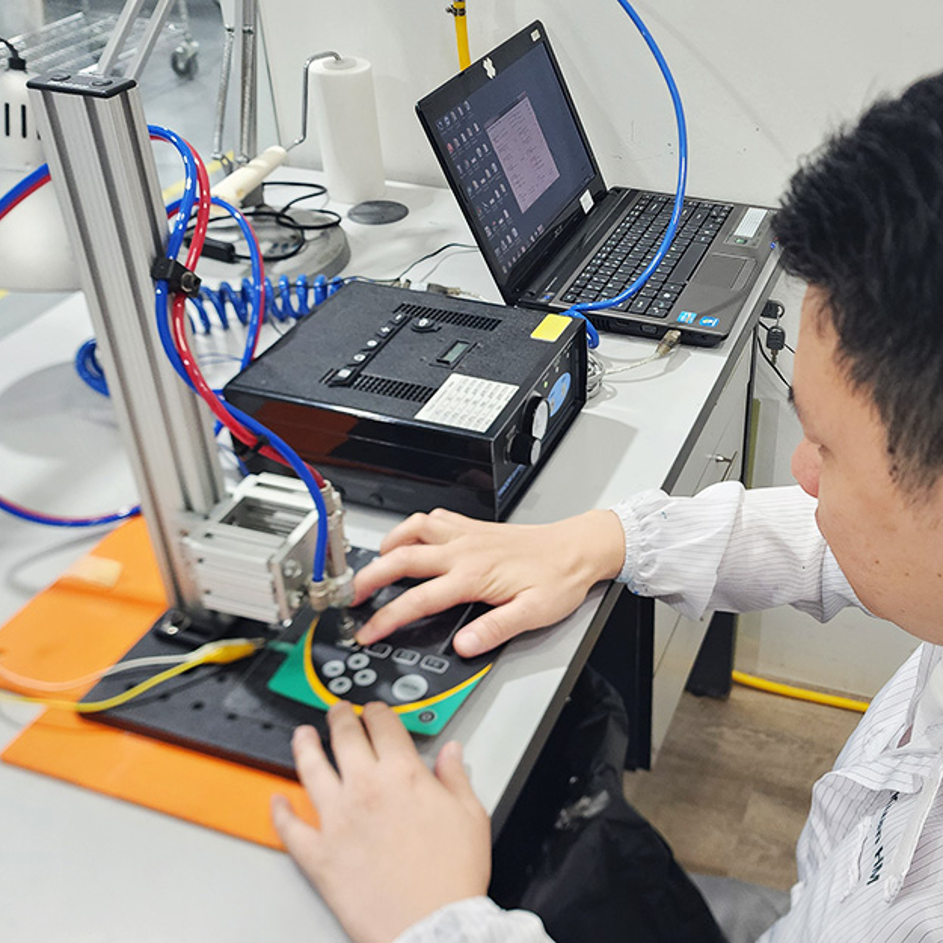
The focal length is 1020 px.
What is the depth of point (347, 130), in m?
1.546
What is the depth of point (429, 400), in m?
0.979
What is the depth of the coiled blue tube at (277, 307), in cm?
128.5
